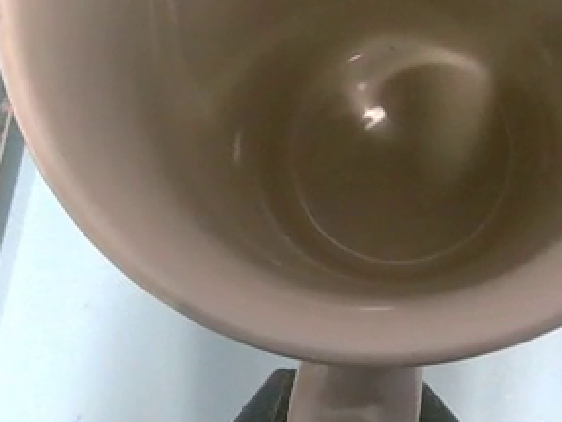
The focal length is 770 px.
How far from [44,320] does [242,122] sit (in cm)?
12.2

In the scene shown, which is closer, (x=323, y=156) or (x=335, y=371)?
(x=335, y=371)

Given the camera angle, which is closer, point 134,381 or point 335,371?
point 335,371

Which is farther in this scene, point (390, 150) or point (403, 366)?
point (390, 150)

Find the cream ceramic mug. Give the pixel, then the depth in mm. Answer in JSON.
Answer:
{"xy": [384, 120], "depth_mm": 162}

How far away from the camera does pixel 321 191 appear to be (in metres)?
0.162

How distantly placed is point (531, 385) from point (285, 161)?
103 millimetres

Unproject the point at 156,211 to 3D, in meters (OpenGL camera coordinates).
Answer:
(-0.016, 0.000, -0.105)

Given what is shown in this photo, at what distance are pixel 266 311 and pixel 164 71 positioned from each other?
0.055m

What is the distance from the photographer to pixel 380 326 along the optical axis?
0.276 ft

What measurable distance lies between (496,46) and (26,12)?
0.088 m

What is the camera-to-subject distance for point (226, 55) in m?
0.142

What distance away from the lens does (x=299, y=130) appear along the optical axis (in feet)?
0.532

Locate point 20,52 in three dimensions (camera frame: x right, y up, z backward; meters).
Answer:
(-0.031, 0.019, -0.099)

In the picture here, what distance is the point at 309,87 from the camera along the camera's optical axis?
0.161 meters

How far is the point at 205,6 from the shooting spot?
0.134 metres

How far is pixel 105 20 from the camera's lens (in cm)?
11.4

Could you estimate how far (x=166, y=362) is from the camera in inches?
9.08
